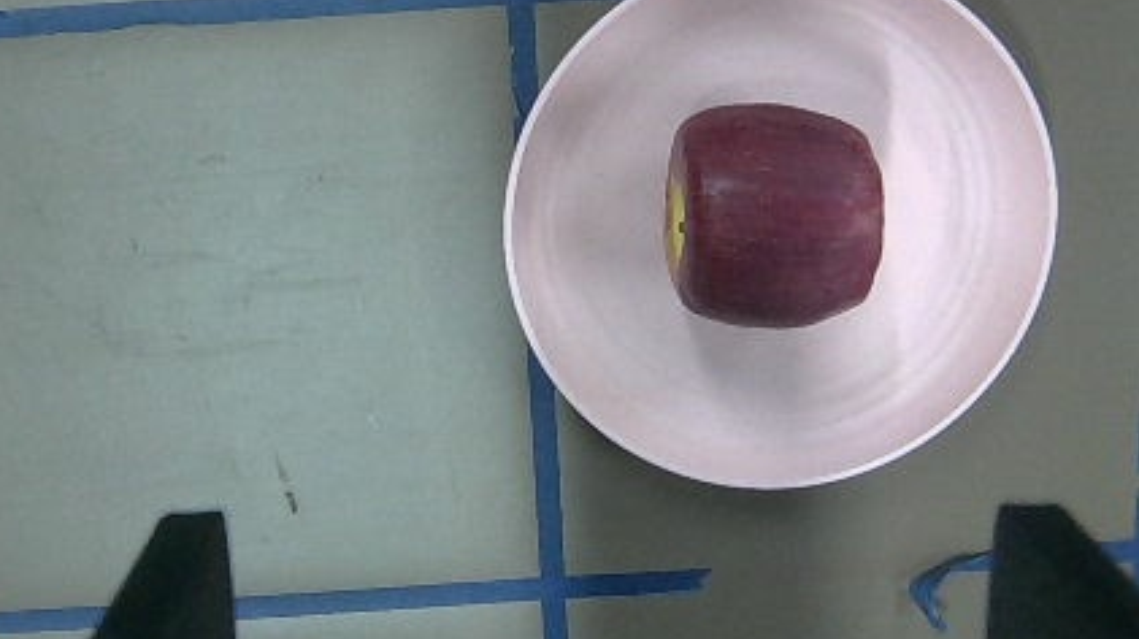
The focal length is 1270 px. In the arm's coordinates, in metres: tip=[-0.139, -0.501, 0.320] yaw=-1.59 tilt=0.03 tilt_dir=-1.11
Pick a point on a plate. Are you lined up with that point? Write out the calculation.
Plate: pixel (840, 33)
Going straight down, the gripper lands at: (545, 178)
Offset right in the picture: about 0.107 m
Offset up in the picture: about 0.051 m
Picture right, in the arm's axes = (cos(yaw), sin(yaw)) = (cos(-1.59), sin(-1.59)) = (-0.019, -1.000)
Picture up, in the arm's axes = (-sin(yaw), cos(yaw)) = (1.000, -0.019)
Move = offset right * picture right + offset up * picture up = 0.107 * (-0.019, -1.000) + 0.051 * (1.000, -0.019) = (0.049, -0.108) m
Goal = tip + move = (-0.139, -0.501) + (0.049, -0.108) = (-0.090, -0.609) m
Length of the move = sqrt(0.049^2 + (-0.108)^2) = 0.119 m
Lined up (within 0.02 m)? 0.119 >= 0.02, so no
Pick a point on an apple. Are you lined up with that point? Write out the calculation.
Apple: pixel (775, 199)
Going straight down, the gripper lands at: (545, 178)
Offset right in the picture: about 0.071 m
Offset up in the picture: about 0.002 m
Picture right, in the arm's axes = (cos(yaw), sin(yaw)) = (cos(-1.59), sin(-1.59)) = (-0.019, -1.000)
Picture up, in the arm's axes = (-sin(yaw), cos(yaw)) = (1.000, -0.019)
Move = offset right * picture right + offset up * picture up = 0.071 * (-0.019, -1.000) + 0.002 * (1.000, -0.019) = (0.001, -0.071) m
Goal = tip + move = (-0.139, -0.501) + (0.001, -0.071) = (-0.138, -0.572) m
Length of the move = sqrt(0.001^2 + (-0.071)^2) = 0.071 m
Lined up (within 0.02 m)? 0.071 >= 0.02, so no
